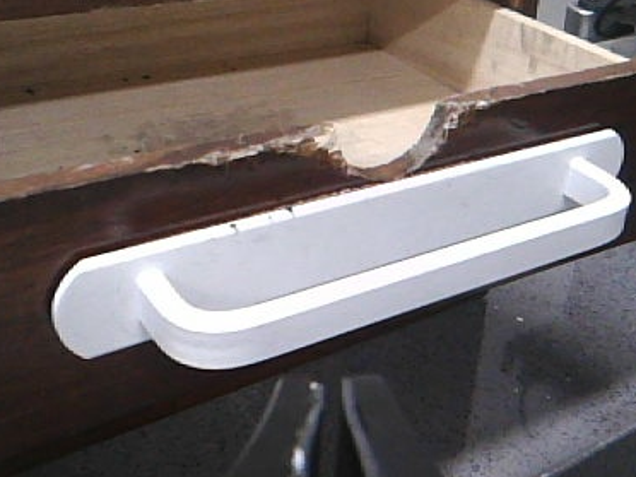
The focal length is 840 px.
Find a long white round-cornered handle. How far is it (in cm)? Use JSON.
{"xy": [240, 293], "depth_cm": 23.5}
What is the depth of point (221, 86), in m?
0.440
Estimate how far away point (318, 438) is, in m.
0.097
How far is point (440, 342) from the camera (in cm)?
46.8
